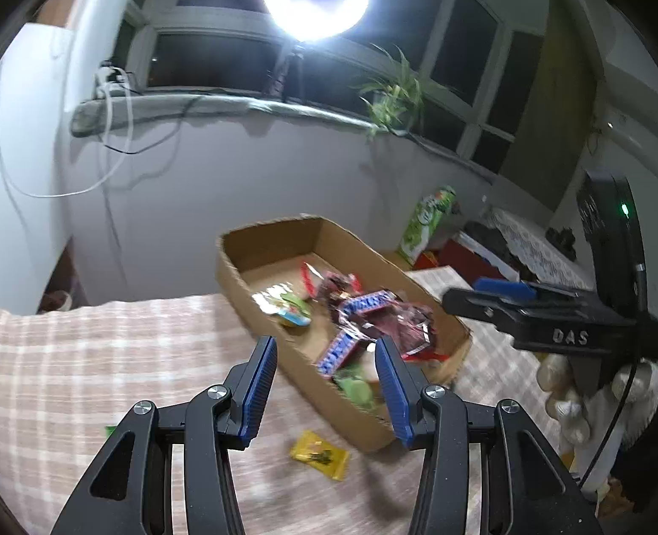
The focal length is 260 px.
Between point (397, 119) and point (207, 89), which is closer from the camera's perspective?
point (397, 119)

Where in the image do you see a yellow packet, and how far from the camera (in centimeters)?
(319, 454), 15.9 centimeters

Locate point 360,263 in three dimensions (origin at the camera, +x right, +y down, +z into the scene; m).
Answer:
(0.040, -0.005, 0.333)

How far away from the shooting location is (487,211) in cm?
109.2

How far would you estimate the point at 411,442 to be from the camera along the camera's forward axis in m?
0.063

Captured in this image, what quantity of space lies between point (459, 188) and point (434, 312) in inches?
33.88

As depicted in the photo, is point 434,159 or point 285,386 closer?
point 285,386

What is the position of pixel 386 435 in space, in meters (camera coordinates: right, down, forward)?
(0.038, 0.111, 0.145)

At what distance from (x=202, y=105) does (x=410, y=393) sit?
58.5cm

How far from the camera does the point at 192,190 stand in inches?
20.74

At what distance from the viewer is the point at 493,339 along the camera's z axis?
0.340m

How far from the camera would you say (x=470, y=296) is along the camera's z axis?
0.138 m

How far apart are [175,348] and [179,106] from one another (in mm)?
479

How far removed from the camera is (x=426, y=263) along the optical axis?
864 millimetres

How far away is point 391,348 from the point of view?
0.104m

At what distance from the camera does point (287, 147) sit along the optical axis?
57.0cm

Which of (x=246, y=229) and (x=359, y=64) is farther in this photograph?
(x=359, y=64)

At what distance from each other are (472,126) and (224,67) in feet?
5.974
